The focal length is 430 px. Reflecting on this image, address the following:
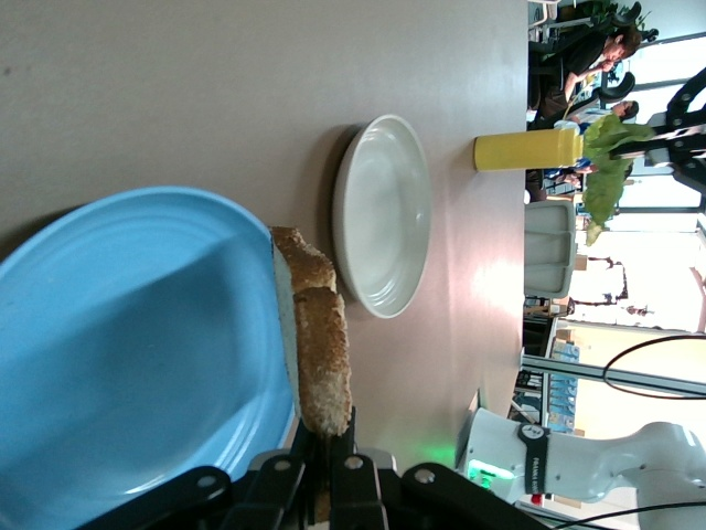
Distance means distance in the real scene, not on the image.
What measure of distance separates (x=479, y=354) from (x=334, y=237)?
65.2cm

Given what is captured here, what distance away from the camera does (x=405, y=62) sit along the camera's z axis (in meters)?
0.499

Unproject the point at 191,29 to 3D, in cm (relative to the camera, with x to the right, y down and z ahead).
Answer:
(-9.4, -13.7, 24.2)

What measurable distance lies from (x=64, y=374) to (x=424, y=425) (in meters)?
0.540

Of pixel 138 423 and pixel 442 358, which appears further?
pixel 442 358

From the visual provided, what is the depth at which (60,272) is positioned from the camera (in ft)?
0.594

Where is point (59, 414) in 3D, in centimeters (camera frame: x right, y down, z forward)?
(-12.8, 6.2, 18.2)

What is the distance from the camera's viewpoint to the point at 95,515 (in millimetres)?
197

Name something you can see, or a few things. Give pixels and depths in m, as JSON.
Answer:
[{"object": "blue plate", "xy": [132, 353], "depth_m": 0.214}]

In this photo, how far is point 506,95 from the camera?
1015mm

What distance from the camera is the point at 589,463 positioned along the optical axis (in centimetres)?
75.0

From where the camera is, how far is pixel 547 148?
2.460 feet

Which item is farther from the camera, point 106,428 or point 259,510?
point 106,428

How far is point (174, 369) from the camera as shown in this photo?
0.237 metres

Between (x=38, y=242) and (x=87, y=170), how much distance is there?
54 millimetres

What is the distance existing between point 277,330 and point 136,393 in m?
0.107

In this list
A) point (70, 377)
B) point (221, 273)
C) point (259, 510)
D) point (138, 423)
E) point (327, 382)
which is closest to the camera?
point (259, 510)

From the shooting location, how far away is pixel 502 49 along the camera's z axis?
0.946 meters
